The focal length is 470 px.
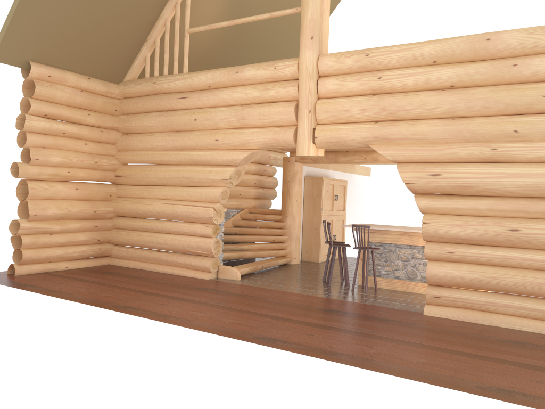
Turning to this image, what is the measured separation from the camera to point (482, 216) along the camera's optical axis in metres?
7.41

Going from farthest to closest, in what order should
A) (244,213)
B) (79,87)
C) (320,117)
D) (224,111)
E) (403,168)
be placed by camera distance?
(244,213) → (79,87) → (224,111) → (320,117) → (403,168)

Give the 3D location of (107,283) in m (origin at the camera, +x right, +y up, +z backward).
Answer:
(-3.23, -1.53, -9.21)

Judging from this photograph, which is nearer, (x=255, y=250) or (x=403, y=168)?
(x=403, y=168)

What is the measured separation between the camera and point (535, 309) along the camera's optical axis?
22.6ft

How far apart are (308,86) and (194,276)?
4645mm

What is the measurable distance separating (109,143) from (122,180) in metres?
0.93

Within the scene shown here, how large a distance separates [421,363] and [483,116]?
4149 millimetres

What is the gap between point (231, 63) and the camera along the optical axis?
1372 cm

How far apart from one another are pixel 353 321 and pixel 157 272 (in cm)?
527

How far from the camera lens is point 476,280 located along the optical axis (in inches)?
286

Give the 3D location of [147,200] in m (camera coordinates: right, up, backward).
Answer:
(-2.91, 0.09, -11.02)

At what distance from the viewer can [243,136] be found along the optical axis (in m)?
9.57

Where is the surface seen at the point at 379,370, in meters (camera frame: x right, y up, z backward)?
(1.15, -1.77, -5.05)

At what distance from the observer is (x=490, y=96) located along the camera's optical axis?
284 inches

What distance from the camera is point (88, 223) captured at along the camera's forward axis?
10973mm

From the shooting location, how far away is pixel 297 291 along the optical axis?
9.10m

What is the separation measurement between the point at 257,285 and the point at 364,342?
12.7ft

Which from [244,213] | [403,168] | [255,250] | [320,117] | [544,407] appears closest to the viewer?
[544,407]

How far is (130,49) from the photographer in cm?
1105

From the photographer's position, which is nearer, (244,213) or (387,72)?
(387,72)

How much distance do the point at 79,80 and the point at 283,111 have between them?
15.9ft

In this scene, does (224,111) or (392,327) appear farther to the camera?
(224,111)
